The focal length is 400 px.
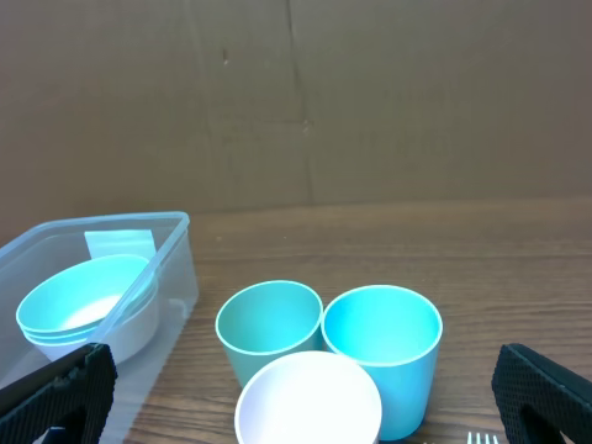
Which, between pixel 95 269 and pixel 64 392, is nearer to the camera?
pixel 64 392

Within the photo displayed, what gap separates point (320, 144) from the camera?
591 millimetres

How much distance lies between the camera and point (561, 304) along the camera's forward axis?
0.369 m

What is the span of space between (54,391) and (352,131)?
0.539 metres

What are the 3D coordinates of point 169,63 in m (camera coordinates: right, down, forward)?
(-0.181, -0.227, 0.571)

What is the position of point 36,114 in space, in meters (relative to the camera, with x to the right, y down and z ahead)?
(-0.419, -0.174, 0.643)

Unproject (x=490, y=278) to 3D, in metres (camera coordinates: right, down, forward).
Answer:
(0.204, 0.059, 0.418)

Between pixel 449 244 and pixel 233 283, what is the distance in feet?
0.869

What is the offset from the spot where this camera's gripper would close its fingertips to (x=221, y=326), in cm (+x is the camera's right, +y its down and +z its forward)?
(-5.2, 3.8, 18.5)

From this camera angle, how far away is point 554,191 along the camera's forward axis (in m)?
0.559

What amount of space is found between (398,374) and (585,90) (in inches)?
18.88

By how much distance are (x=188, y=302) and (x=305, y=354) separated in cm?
22.0

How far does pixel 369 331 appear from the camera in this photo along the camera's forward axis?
29.9 centimetres

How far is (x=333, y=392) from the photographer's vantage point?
8.79 inches

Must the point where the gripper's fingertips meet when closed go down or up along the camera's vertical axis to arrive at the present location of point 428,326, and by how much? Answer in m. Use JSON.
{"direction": "down", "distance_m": 0.035}

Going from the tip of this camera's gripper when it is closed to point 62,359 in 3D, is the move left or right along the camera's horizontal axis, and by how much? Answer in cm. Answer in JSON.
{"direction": "left", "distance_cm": 4.8}

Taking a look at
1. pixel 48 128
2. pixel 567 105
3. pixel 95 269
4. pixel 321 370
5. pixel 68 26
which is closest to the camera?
pixel 321 370

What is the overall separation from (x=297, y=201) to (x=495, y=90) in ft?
1.039

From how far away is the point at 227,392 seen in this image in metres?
0.330

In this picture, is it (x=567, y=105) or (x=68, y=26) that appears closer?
(x=567, y=105)

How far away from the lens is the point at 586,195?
1.816ft

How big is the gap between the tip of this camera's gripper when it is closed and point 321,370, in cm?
14.8

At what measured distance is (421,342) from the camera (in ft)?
0.900

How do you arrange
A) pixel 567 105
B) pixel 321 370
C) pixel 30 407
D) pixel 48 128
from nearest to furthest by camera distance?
pixel 30 407 → pixel 321 370 → pixel 567 105 → pixel 48 128

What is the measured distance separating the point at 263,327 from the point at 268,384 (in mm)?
92

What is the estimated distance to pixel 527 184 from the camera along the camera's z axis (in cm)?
56.2

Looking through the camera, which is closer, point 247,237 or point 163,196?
point 247,237
